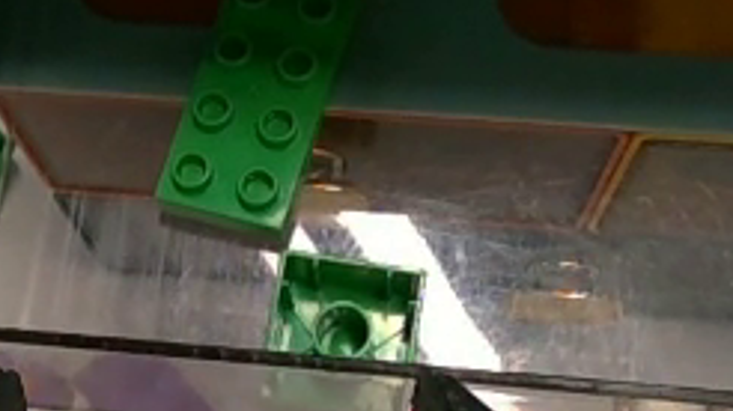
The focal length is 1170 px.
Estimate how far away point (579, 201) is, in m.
0.328
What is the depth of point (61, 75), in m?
0.297
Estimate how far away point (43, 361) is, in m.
0.214
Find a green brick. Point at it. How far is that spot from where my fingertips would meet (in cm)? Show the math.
Where the fingertips would meet: pixel (216, 401), depth: about 14.9 cm
Green brick: pixel (260, 90), depth: about 28.0 cm
Forward = object depth - fingertip depth = 28.0 - 14.9 = 13.1 cm
Right of the fingertips: about 0.5 cm
Down from the fingertips: about -6.0 cm
Total distance = sqrt(forward^2 + right^2 + down^2) = sqrt(13.1^2 + 0.5^2 + (-6.0)^2) = 14.4 cm
